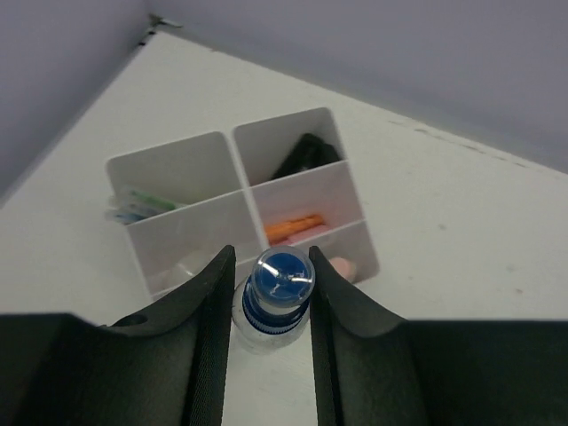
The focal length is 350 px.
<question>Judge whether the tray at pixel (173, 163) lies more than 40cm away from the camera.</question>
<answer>Nope.</answer>
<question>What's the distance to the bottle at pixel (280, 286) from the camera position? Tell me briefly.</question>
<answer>Maybe 10.6cm.</answer>
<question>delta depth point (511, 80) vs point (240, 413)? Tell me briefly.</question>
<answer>My estimate is 14.2cm.</answer>
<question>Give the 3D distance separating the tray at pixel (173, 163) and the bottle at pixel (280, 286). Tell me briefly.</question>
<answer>Estimated: 20.5cm.</answer>
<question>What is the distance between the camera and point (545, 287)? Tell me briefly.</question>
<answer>40.0cm from the camera.</answer>
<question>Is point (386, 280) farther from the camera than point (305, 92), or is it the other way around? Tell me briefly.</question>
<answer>Point (305, 92) sits farther back.</answer>
